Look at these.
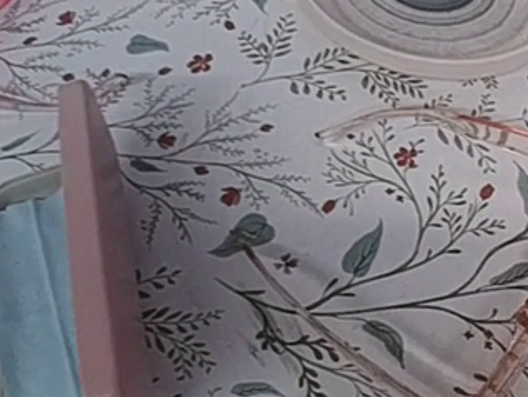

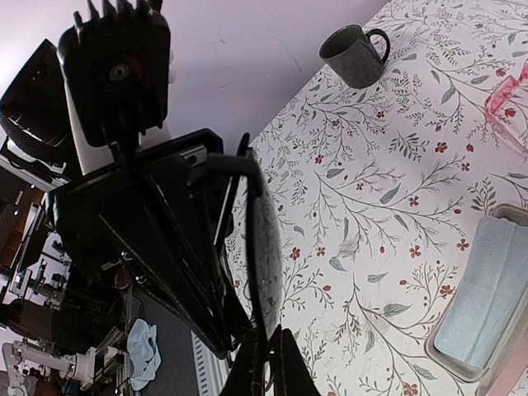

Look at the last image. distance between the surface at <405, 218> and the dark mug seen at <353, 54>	27.5 centimeters.
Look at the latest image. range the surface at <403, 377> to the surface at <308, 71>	67.6 centimeters.
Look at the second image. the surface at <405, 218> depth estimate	30.0 centimeters.
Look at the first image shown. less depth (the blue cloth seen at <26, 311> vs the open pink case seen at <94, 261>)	The open pink case.
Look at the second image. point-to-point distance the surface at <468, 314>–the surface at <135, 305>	82.2 centimeters.
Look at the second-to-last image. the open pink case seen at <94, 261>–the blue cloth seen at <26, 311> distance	10.7 centimeters.
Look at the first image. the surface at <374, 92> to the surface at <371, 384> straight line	16.4 centimeters.
